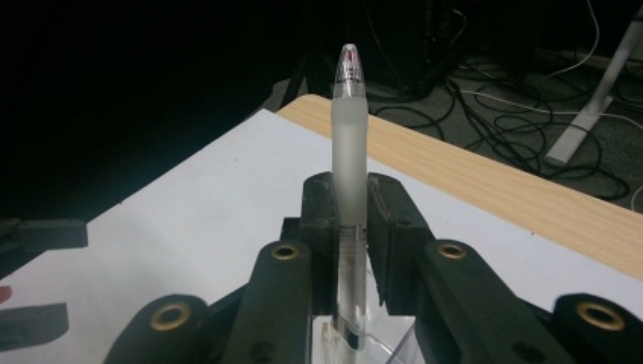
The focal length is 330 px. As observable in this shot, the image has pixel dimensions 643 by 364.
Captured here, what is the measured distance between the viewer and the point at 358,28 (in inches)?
57.90

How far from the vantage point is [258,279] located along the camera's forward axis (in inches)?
2.47

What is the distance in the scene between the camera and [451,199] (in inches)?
14.10

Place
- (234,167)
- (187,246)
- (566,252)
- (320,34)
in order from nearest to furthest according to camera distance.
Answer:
(566,252)
(187,246)
(234,167)
(320,34)

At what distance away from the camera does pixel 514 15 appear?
1.492 metres

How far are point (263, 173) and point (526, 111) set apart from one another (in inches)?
56.88

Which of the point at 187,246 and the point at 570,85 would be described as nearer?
the point at 187,246

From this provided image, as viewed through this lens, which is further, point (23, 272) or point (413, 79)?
point (413, 79)

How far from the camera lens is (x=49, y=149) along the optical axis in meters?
0.478

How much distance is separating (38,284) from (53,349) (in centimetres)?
9.1

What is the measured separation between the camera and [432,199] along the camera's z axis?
14.24 inches

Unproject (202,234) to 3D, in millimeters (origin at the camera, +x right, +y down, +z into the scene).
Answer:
(-133, 60, 371)

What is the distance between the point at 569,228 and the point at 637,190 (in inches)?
42.98

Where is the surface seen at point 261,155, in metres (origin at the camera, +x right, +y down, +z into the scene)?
(-0.081, -0.036, 0.454)

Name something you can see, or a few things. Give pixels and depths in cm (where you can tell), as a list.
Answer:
- frosted pen [349,166]: 9.6 cm
- clear plastic holder [372,345]

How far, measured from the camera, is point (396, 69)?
60.48 inches

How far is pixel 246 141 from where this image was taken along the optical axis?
1.575 feet

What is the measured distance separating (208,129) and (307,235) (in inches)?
25.38
